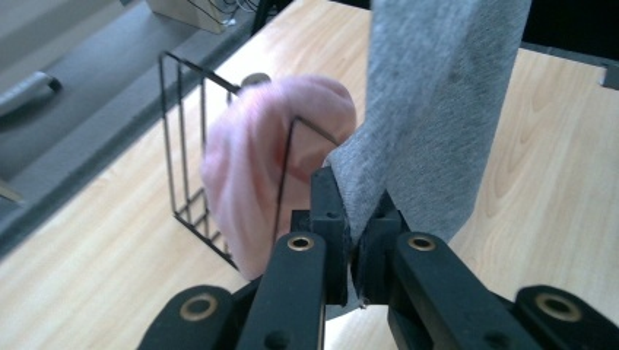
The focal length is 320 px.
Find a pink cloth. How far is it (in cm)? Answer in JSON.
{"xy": [248, 131], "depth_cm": 20.2}
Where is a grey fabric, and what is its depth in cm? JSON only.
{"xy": [444, 47], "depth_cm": 8.3}
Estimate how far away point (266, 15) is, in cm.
140.7
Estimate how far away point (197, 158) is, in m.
0.44
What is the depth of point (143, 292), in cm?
34.6
